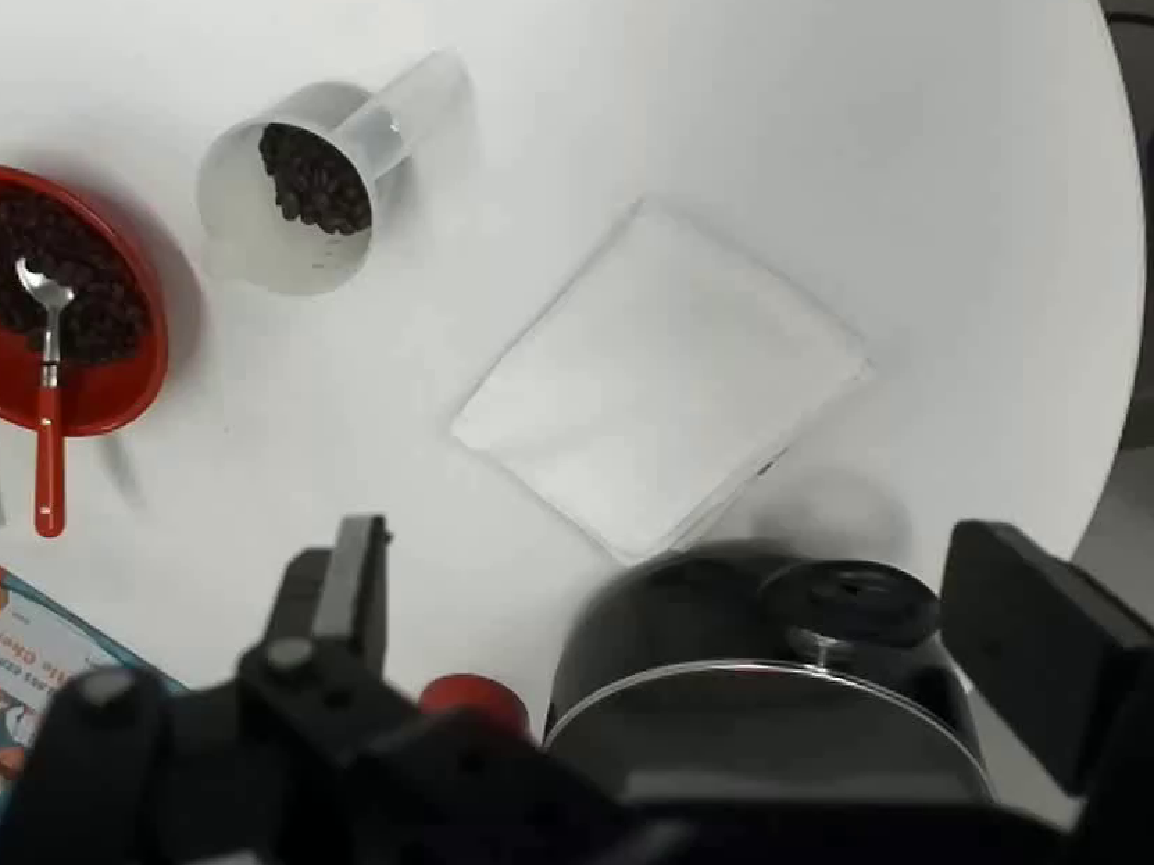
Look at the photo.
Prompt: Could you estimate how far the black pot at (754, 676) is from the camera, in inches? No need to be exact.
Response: About 20 inches.

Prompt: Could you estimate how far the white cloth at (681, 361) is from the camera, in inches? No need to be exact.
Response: About 21 inches.

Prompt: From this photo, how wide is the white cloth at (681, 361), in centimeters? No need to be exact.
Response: About 18 centimeters.

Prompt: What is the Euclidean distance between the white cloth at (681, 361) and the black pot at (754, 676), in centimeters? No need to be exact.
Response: About 16 centimeters.

